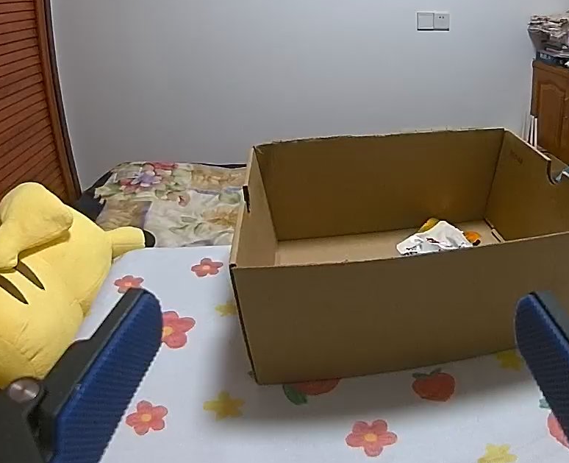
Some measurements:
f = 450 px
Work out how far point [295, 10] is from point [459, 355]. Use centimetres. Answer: Just about 195.2 centimetres.
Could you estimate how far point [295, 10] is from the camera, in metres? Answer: 1.937 metres.
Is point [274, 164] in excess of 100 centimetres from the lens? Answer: Nope
